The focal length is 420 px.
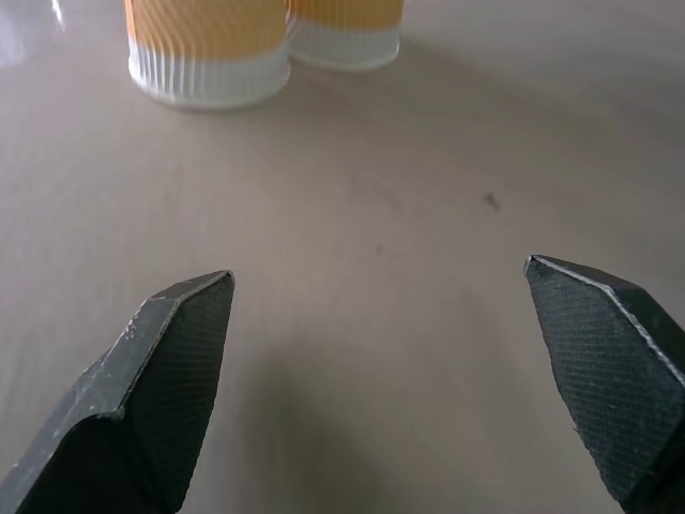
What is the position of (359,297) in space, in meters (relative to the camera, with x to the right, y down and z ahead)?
(0.004, 0.011, 0.120)

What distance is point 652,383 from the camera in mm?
62

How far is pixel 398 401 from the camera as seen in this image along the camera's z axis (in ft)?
0.332

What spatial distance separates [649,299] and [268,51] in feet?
0.533

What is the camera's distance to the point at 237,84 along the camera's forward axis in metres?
0.172

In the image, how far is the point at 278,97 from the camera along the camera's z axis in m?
0.182

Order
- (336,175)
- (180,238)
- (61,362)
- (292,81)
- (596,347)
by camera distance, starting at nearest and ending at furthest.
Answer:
(596,347)
(61,362)
(180,238)
(336,175)
(292,81)

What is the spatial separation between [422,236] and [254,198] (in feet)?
0.187

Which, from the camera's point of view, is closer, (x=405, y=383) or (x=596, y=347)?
(x=596, y=347)

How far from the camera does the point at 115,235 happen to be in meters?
0.124

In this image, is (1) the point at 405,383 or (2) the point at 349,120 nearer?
(1) the point at 405,383

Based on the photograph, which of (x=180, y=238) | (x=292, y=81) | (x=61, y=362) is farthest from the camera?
(x=292, y=81)

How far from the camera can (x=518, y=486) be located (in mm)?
87

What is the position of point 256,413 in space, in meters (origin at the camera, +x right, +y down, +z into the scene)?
(-0.019, 0.035, 0.094)

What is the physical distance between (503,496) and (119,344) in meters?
0.080

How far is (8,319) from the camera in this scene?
0.100 meters

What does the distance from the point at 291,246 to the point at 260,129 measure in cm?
6.2

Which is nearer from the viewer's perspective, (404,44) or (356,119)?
(356,119)

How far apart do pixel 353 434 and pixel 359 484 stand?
10 millimetres

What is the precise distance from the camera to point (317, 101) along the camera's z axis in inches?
7.30

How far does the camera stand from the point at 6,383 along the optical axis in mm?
90

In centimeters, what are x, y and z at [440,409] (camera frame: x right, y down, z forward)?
(2.3, 3.6, 10.0)

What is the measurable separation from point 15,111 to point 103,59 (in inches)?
1.89
